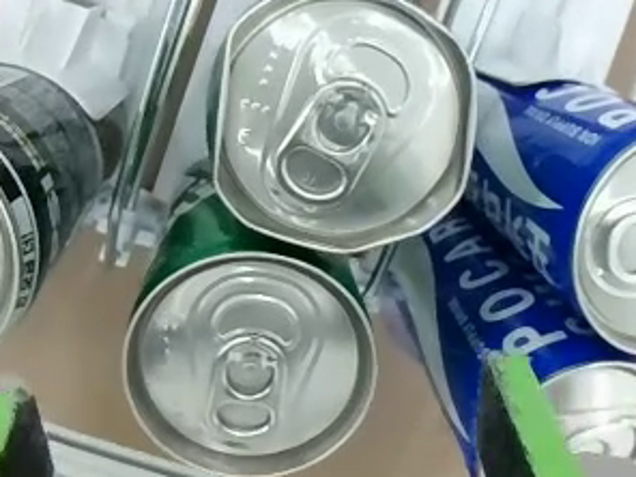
Cropping away the half of the image without the blue can located at x=630, y=203, which half would be kept, right or left?
A. right
B. left
A
Should a gripper that must stay clear of the blue can located at x=630, y=203 avoid moving left from the green can located at x=248, y=372, as seen by the camera?
A. yes
B. no
B
